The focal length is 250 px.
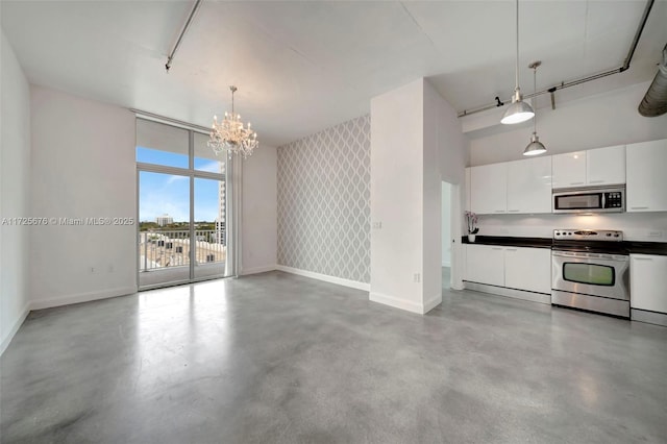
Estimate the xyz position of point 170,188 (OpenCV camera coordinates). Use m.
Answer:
(-3.37, -0.70, 5.14)

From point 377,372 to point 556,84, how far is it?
4605 millimetres

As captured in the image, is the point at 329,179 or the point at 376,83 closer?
the point at 376,83

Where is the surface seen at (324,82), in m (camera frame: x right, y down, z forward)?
(-0.13, -2.01, 3.60)

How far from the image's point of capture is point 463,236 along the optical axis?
482 centimetres

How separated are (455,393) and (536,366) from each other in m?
0.96

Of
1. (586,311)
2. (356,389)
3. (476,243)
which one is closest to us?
(356,389)

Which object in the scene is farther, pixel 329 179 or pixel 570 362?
pixel 329 179

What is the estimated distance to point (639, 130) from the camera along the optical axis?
3.65m

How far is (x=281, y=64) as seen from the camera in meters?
3.15

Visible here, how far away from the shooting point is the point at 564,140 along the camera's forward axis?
4.21 m

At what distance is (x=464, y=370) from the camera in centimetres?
218

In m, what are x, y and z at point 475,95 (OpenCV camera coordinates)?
(2.26, -2.01, 3.94)

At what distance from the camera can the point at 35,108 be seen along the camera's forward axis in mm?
3678

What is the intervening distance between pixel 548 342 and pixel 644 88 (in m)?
3.97

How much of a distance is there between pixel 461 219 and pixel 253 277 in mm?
4598

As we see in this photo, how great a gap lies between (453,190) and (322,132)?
300cm

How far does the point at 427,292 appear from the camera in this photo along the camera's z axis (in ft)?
11.8

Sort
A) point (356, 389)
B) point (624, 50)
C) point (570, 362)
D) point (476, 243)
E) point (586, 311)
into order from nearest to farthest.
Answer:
1. point (356, 389)
2. point (570, 362)
3. point (624, 50)
4. point (586, 311)
5. point (476, 243)

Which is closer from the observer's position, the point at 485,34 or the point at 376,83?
the point at 485,34

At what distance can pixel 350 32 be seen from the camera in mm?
2631

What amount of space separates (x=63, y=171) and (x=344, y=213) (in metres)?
4.68

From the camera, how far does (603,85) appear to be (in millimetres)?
3650
